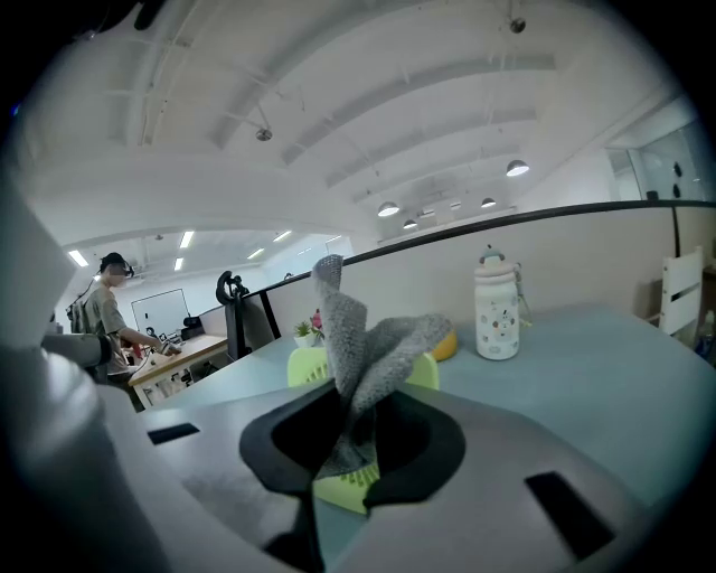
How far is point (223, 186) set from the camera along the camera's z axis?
1873 mm

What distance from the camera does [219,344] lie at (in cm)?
98.0

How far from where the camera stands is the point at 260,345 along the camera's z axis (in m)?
0.902

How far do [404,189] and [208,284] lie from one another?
6.458 metres

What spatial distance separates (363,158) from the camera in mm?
3355

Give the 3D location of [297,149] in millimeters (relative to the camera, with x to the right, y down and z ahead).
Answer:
(-1192, -2797, 2630)

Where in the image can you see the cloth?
(365,343)

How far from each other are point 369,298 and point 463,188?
607.3 centimetres

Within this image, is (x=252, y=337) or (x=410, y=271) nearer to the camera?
(x=410, y=271)

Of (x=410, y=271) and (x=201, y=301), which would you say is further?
(x=201, y=301)

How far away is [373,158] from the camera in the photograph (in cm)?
337.7

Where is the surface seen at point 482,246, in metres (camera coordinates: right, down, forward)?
(0.313, -0.112, 0.358)

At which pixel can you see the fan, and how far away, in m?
(423,372), 0.106 m

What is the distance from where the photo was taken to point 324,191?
394.9 centimetres

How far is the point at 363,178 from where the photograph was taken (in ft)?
13.136

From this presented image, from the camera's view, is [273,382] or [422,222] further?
[422,222]

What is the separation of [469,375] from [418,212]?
624.6cm

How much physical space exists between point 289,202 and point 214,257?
3.089 metres

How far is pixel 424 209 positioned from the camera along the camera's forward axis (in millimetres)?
5318
